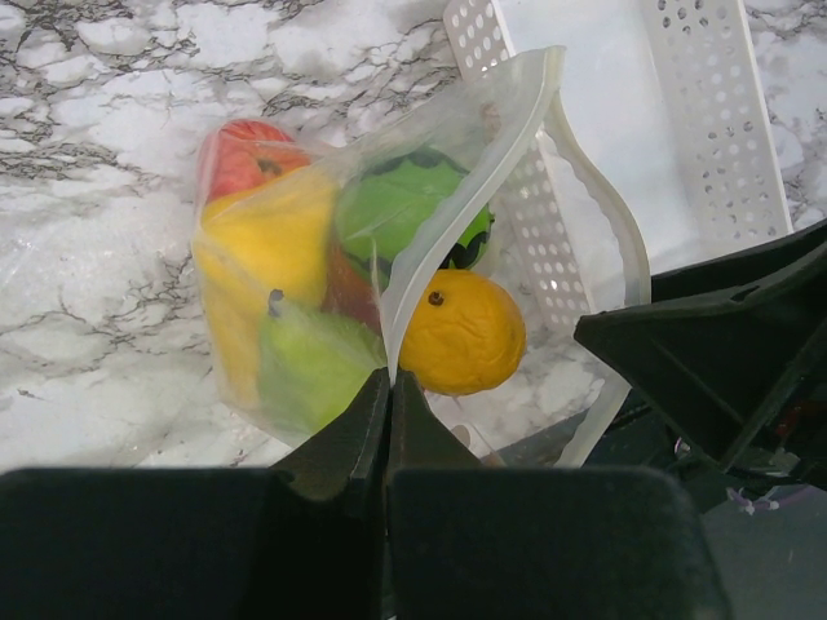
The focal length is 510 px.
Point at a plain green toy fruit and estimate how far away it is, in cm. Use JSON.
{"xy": [319, 355], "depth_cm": 23.2}
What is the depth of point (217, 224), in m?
0.234
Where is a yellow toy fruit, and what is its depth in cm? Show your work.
Location: (463, 345)
Edge pixels: (443, 393), (489, 282)
Size in pixels = √((489 − 443)² + (393 − 282)²) = 120 px
Real size ≈ 5.2 cm
Distance = focal length × real size ÷ size in pixels = 510 × 5.2 ÷ 120 = 22.1 cm
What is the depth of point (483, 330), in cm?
20.9
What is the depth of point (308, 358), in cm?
23.2
